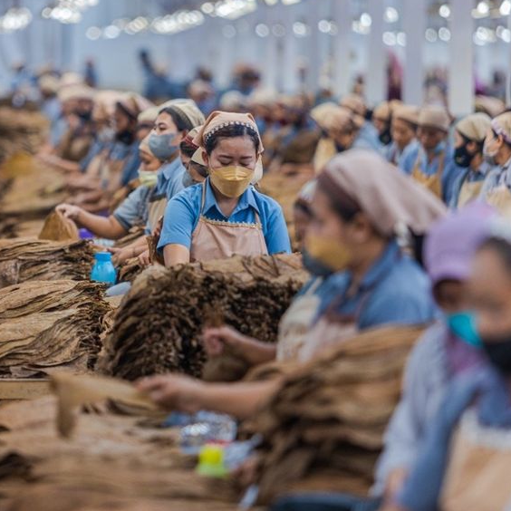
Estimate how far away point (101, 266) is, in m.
8.438
